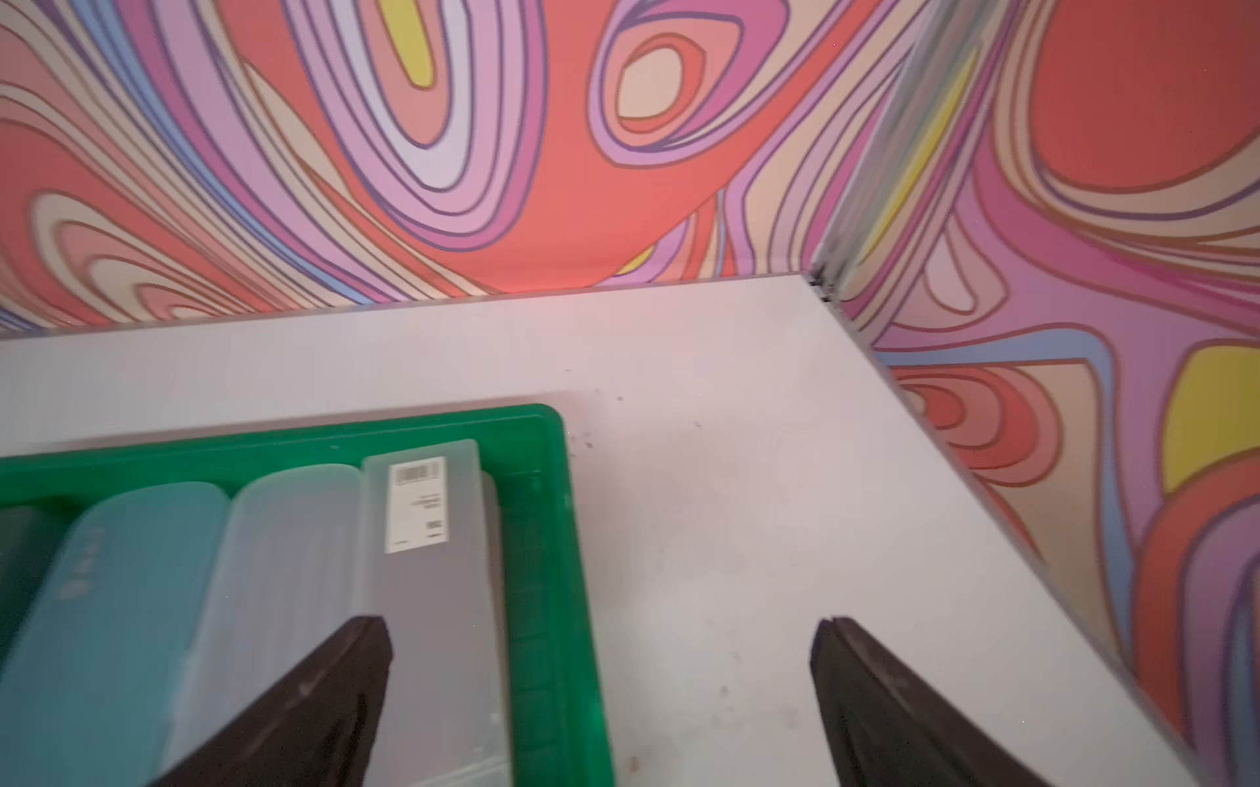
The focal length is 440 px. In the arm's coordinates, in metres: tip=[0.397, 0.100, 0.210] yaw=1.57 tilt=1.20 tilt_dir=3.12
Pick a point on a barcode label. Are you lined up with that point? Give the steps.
Barcode label: pixel (418, 505)
Where the gripper would land if it went straight down: (598, 738)
Gap right in the picture ~ -0.114 m
Gap up in the picture ~ 0.108 m
Picture right, in the arm's axes = (cos(yaw), sin(yaw)) = (cos(1.57), sin(1.57)) = (0.001, 1.000)
Picture up, in the arm's axes = (-sin(yaw), cos(yaw)) = (-1.000, 0.001)
Move = gap right * picture right + gap up * picture up = -0.114 * (0.001, 1.000) + 0.108 * (-1.000, 0.001) = (-0.108, -0.114) m
New position = tip + move = (0.397, 0.100) + (-0.108, -0.114) = (0.289, -0.014) m
Length of the move = sqrt((-0.108)**2 + (-0.114)**2) = 0.157 m
Lined up (within 0.02 m)? 0.157 >= 0.02, so no
